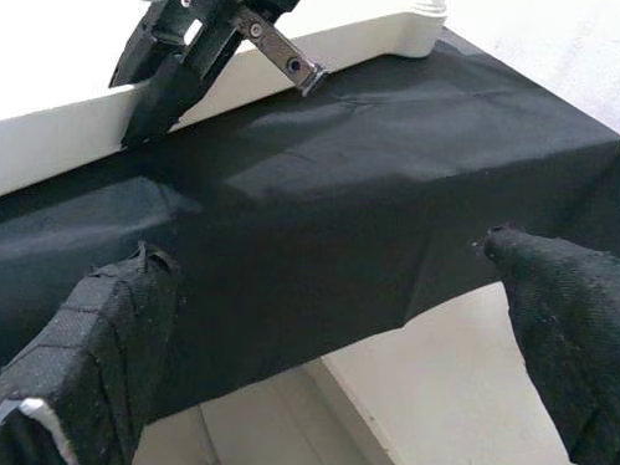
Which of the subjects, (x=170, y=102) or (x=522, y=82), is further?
(x=522, y=82)

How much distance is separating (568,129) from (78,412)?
0.376 meters

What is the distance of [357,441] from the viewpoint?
87.2cm

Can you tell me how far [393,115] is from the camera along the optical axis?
0.329 m

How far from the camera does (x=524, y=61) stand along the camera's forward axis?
496mm

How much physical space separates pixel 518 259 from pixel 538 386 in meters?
0.023

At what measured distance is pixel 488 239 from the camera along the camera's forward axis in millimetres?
109

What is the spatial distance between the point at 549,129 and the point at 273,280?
0.233 metres

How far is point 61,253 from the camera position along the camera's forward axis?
20.5 centimetres

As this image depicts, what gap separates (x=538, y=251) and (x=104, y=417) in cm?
7.7

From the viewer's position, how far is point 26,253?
0.658 feet

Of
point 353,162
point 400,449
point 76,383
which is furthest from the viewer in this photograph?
point 400,449

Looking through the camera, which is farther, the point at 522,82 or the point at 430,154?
the point at 522,82

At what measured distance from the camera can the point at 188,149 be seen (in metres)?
0.264

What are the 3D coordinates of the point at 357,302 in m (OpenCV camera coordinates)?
(0.028, 0.043, 0.307)

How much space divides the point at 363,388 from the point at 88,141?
0.717m

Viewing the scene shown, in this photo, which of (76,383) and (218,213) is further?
(218,213)

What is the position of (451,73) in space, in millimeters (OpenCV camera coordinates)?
(110, -123, 388)

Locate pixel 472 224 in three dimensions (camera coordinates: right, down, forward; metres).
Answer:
(0.104, -0.005, 0.325)

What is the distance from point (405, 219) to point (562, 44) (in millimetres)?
306

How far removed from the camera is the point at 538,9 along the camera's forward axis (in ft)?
1.553

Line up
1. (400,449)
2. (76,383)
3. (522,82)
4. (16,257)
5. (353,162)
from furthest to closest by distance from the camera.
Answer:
(400,449)
(522,82)
(353,162)
(16,257)
(76,383)

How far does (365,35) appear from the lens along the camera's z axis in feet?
1.205
